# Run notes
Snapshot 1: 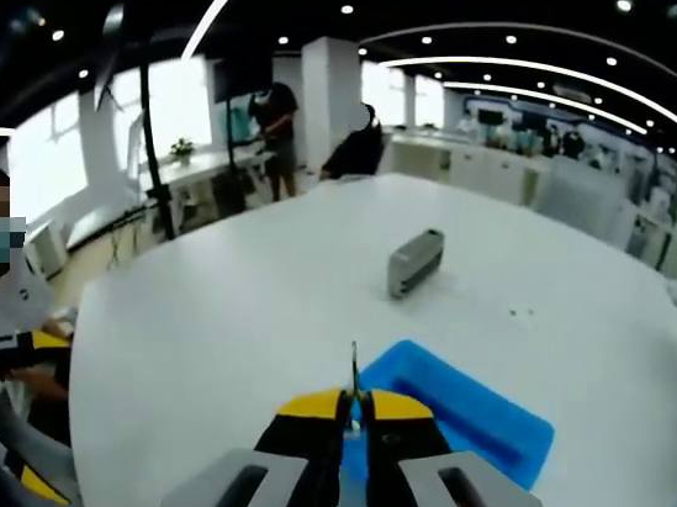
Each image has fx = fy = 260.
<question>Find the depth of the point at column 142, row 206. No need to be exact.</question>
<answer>55 centimetres</answer>
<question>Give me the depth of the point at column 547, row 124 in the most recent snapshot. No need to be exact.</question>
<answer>305 centimetres</answer>
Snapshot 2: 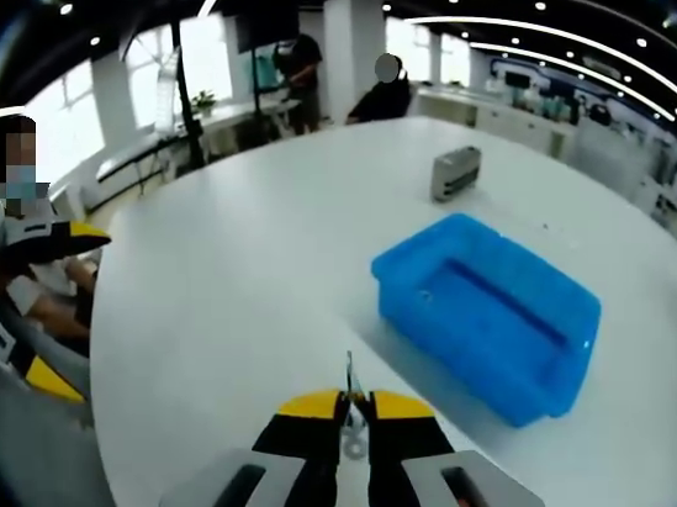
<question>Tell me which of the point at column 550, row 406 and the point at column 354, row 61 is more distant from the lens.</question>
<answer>the point at column 354, row 61</answer>
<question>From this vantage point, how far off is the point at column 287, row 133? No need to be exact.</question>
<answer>208 centimetres</answer>
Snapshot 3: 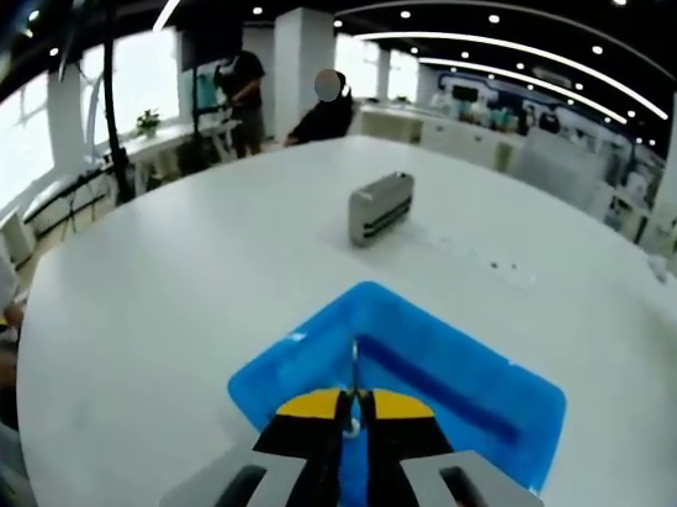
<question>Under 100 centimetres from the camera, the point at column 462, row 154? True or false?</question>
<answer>false</answer>
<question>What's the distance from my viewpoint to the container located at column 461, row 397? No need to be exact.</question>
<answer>15 centimetres</answer>
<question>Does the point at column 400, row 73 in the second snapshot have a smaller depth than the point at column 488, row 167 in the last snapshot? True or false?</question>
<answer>true</answer>
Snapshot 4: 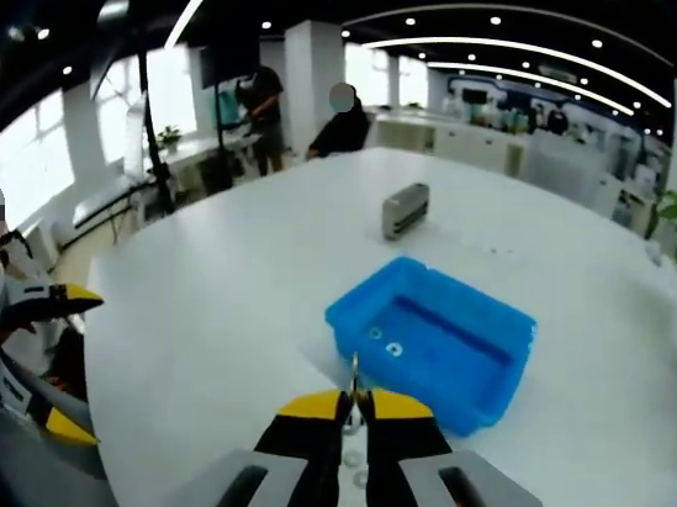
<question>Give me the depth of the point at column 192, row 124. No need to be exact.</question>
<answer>335 centimetres</answer>
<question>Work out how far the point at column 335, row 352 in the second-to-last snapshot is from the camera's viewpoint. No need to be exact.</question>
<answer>19 centimetres</answer>
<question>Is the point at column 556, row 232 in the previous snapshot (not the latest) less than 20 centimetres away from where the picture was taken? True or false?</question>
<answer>false</answer>
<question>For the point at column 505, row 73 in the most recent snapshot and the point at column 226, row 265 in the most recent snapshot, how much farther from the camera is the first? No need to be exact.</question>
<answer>323 centimetres</answer>
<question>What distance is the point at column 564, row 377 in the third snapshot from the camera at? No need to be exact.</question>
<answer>15 centimetres</answer>
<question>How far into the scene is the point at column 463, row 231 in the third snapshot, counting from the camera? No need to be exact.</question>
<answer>37 centimetres</answer>
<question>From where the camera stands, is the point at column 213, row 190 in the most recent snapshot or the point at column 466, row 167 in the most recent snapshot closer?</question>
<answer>the point at column 466, row 167 in the most recent snapshot</answer>
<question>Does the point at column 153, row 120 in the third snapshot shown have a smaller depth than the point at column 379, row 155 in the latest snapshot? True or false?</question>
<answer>false</answer>
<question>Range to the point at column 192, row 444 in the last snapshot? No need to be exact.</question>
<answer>16 centimetres</answer>
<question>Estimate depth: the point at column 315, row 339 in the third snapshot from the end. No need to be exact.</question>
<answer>20 centimetres</answer>
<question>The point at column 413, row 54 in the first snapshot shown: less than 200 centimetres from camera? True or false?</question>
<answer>false</answer>
